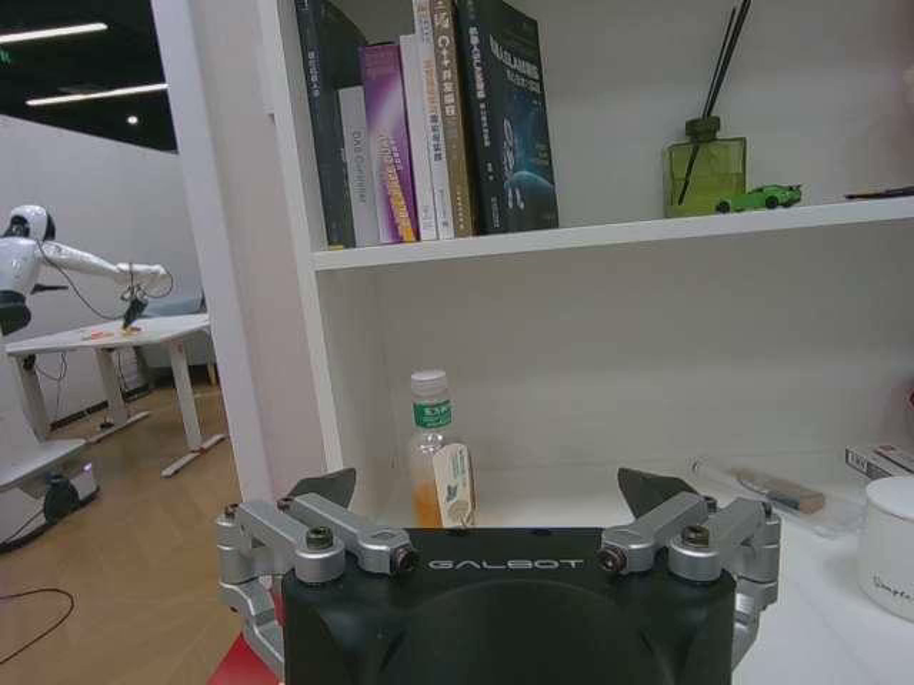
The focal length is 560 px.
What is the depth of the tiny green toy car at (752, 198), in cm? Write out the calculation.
Real span: about 8.2 cm
Edge pixels: (719, 202), (802, 194)
Span in pixels = sqrt((802 - 719)^2 + (202 - 194)^2) = 83 px
Depth = focal length * real span / span in pixels = 560 * 8.2 / 83 = 55.3 cm
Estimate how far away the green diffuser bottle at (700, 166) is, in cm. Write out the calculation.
Real span: about 9.3 cm
Edge pixels: (666, 166), (744, 166)
Span in pixels = 744 - 666 = 78 px
Depth = focal length * real span / span in pixels = 560 * 9.3 / 78 = 66.8 cm
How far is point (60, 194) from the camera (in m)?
4.214
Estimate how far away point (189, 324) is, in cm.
335.0
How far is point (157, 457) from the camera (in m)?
3.295
